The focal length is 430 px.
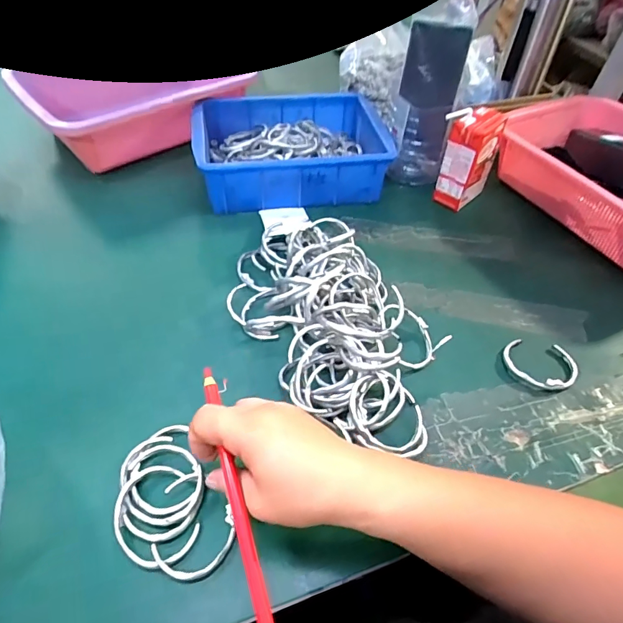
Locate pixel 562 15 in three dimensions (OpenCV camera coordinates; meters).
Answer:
(0.341, -0.403, 0.590)

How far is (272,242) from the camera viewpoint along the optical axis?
0.495 meters

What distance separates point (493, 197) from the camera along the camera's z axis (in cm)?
58.8

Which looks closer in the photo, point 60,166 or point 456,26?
point 456,26

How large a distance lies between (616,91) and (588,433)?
503 millimetres

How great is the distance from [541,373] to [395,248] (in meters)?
0.212

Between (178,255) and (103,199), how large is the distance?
15.3cm

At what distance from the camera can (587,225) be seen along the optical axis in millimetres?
507

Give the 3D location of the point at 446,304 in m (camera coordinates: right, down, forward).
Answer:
(0.144, -0.007, 0.463)

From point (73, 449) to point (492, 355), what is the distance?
0.381 meters

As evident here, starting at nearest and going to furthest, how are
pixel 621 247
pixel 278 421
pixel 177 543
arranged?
1. pixel 278 421
2. pixel 177 543
3. pixel 621 247

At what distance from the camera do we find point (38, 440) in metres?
0.354

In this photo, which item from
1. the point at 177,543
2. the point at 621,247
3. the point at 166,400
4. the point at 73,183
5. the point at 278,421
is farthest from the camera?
the point at 73,183

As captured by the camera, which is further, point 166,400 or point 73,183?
point 73,183

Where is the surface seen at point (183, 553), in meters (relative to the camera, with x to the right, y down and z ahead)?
(-0.088, 0.166, 0.298)

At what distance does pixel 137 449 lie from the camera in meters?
0.338

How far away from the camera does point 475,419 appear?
37.6cm

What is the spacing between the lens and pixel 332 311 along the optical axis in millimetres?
383

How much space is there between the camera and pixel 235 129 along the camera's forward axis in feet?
2.032

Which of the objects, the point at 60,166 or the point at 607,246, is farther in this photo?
the point at 60,166

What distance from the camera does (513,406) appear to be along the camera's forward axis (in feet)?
1.279

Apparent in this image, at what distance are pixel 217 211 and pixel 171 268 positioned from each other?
9.6 centimetres

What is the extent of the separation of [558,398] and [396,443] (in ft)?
0.521
